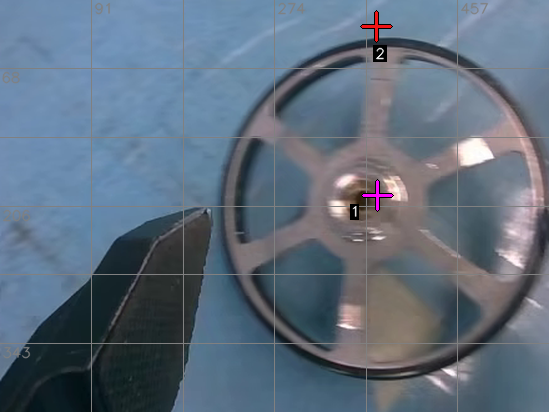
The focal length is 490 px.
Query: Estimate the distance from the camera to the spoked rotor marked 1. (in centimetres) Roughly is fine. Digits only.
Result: 12
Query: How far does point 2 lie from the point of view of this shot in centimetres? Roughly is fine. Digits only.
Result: 16
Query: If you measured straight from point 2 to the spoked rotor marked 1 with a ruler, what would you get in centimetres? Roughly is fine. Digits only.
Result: 7
